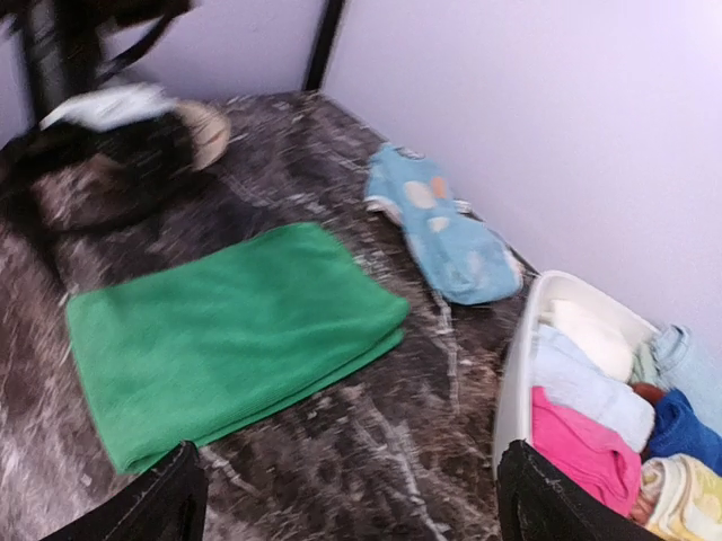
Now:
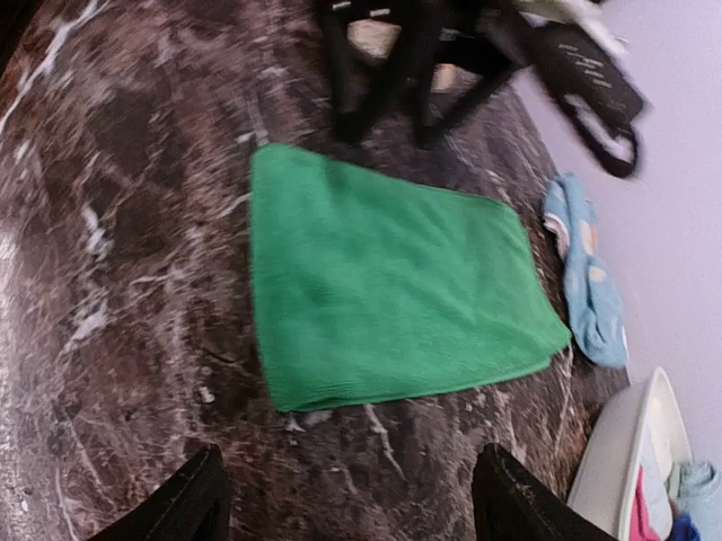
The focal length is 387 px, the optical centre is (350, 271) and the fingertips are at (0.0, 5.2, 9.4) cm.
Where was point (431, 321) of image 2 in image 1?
[230, 364]
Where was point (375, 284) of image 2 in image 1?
[171, 359]
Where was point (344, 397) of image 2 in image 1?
[159, 451]
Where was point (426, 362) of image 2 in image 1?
[230, 399]
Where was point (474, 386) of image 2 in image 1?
[306, 395]
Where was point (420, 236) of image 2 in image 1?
[204, 301]
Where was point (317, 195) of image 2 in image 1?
[108, 318]
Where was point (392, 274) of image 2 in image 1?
[184, 344]
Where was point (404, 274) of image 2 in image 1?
[196, 339]
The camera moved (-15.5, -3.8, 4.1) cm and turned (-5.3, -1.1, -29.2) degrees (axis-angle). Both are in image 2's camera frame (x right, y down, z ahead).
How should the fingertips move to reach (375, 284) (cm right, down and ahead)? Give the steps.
In image 1: (171, 359)
Lens distortion: too large to triangulate
Estimated depth: about 23.2 cm
Right of the camera = (x - centre x) * depth / focal length = (375 - 350) * 23.2 / 387 = 1.5 cm
Down from the camera = (y - centre y) * depth / focal length = (284 - 271) * 23.2 / 387 = 0.8 cm
Offset = (right, down, depth) - fingertips = (1.5, 0.8, 23.2) - (0.0, 5.2, 9.4) = (1.5, -4.4, 13.8) cm
Between the fingers? no
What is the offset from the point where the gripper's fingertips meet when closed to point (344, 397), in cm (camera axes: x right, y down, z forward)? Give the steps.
In image 1: (159, 451)
Lens distortion: too large to triangulate
Estimated depth: about 18.8 cm
Right of the camera: about -0.3 cm
Down from the camera: about 6.3 cm
Offset = (right, down, depth) - fingertips = (-0.3, 6.3, 18.8) - (0.0, 5.2, 9.4) = (-0.3, 1.1, 9.4) cm
Between the fingers? no
